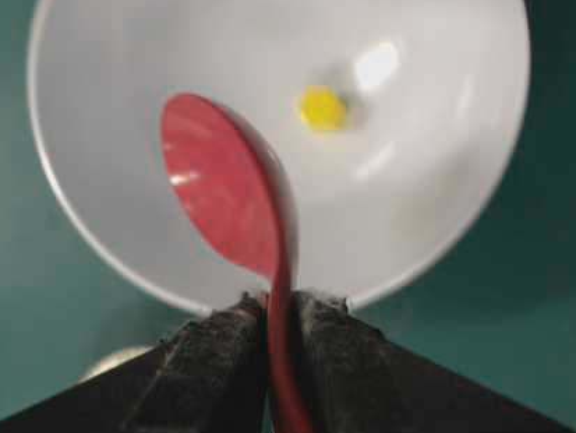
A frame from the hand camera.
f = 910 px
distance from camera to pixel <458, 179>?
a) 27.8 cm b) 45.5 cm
a)
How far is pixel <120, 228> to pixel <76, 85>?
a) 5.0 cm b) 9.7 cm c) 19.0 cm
a)
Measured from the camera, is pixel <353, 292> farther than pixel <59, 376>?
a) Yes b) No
b)
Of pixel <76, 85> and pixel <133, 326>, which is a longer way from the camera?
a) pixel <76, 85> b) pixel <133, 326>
b)
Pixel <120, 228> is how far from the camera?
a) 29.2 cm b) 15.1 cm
a)
